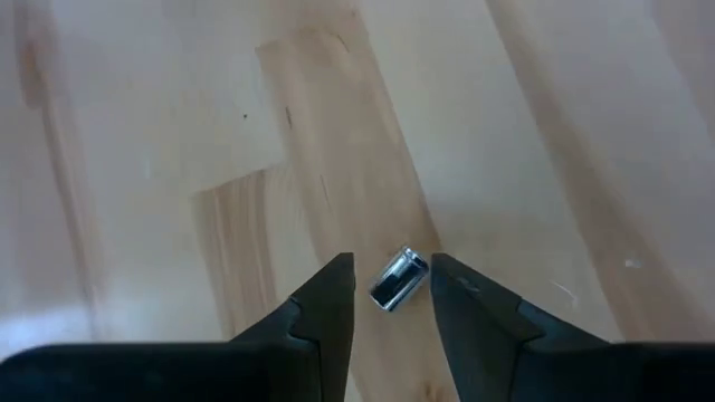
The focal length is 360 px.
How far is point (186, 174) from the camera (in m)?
0.144
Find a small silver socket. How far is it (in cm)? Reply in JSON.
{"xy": [399, 280], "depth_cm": 11.7}
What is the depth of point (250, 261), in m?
0.136
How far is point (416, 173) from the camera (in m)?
0.128
